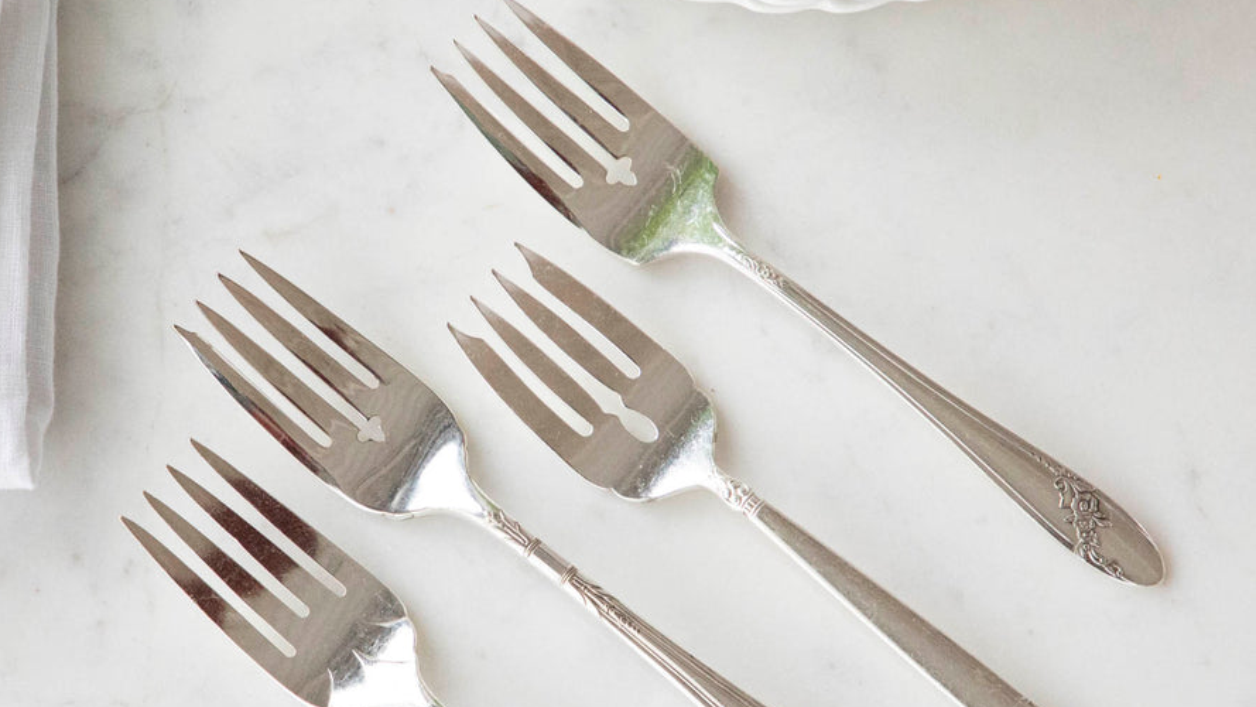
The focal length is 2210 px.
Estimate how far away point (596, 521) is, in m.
0.39
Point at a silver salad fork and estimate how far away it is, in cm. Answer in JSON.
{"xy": [379, 670], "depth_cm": 38.4}
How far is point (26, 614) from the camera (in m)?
0.40
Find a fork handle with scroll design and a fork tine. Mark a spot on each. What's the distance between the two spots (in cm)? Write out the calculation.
Fork handle with scroll design: pixel (978, 437), depth ≈ 38.0 cm
Fork tine: pixel (212, 603), depth ≈ 38.5 cm
Gap across the image ≈ 13.5 cm
Depth gap = 38.5 - 38.0 = 0.5 cm
Total distance = √(gap across the image² + depth gap²) = √(13.5² + 0.5²) = 13.5 cm
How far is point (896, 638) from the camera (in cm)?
37.7
